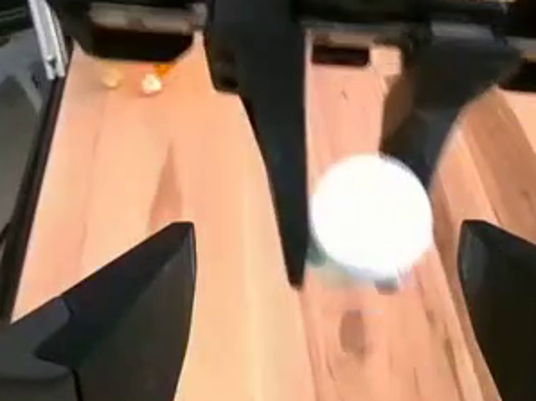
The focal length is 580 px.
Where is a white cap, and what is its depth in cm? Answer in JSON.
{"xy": [369, 200], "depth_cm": 13.2}
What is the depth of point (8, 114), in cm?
195.4
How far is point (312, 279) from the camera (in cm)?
39.4
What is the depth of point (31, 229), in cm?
48.3
